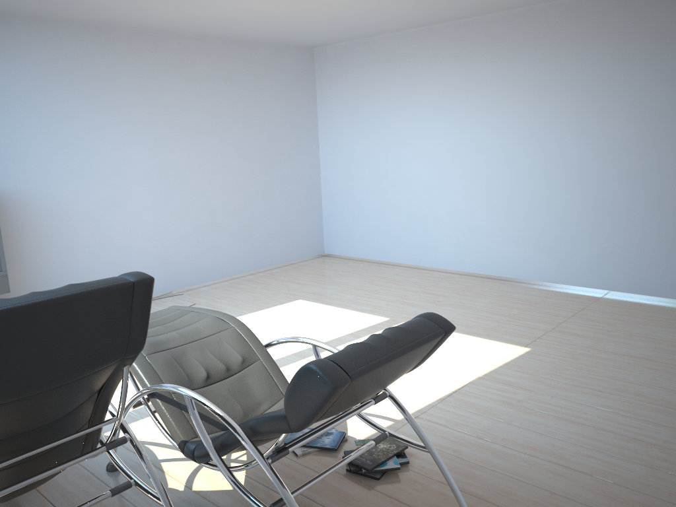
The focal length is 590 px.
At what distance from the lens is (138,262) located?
644 cm

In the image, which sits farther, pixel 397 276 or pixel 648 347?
pixel 397 276

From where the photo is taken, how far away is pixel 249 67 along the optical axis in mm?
7305

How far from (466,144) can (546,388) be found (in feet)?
11.9

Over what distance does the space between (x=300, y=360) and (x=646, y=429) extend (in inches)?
94.7

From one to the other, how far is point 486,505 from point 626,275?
3955 millimetres

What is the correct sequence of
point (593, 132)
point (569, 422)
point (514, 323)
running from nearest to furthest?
point (569, 422) < point (514, 323) < point (593, 132)

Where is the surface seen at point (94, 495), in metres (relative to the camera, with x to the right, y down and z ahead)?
(-1.21, 1.20, 2.91)

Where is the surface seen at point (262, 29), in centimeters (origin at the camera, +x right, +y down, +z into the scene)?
(-85, -253, 661)

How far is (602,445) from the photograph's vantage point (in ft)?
10.3

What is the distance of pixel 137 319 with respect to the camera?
2.06 metres

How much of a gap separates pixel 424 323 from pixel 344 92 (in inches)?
238

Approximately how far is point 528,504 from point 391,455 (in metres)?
0.70

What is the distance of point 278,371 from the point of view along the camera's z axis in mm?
3166

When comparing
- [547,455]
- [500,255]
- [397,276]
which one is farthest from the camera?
[397,276]

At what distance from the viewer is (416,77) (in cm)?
708

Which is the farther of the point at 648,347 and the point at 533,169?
the point at 533,169

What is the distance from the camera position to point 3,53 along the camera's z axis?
527cm

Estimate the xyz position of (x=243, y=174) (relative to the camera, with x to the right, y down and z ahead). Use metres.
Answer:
(-1.19, -1.00, 7.40)

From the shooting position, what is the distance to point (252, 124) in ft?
24.4

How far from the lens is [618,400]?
3.66 meters

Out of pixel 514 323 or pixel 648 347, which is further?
pixel 514 323

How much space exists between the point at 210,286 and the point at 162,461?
401 centimetres
